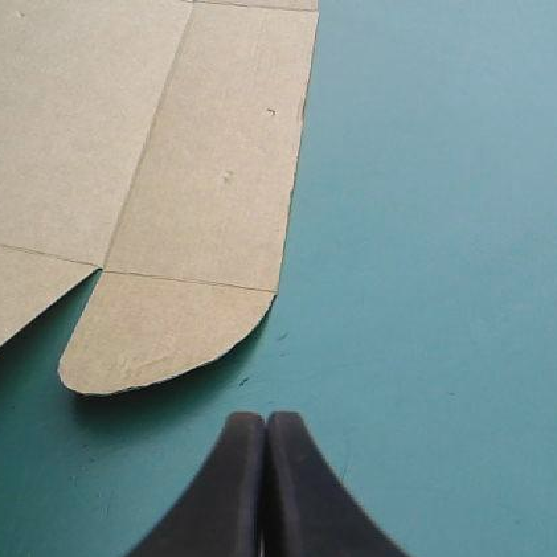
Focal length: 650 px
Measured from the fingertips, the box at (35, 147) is 35.3 centimeters away.
